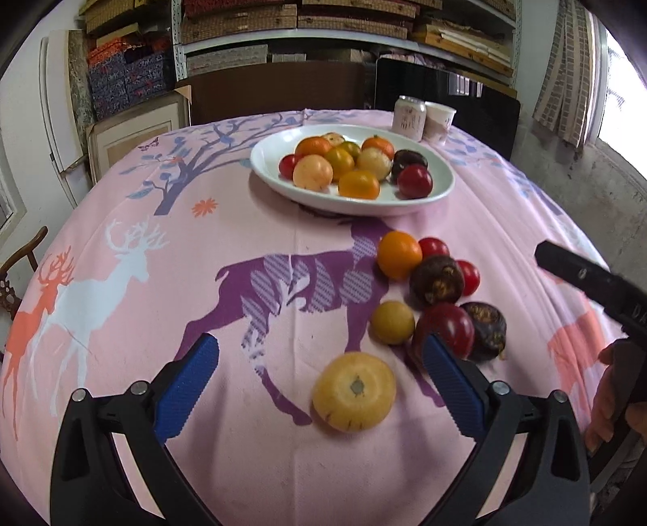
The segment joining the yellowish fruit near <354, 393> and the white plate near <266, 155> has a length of 289mm.
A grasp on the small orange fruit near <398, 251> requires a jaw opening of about 32mm.
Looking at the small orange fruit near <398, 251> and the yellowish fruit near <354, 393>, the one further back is the small orange fruit.
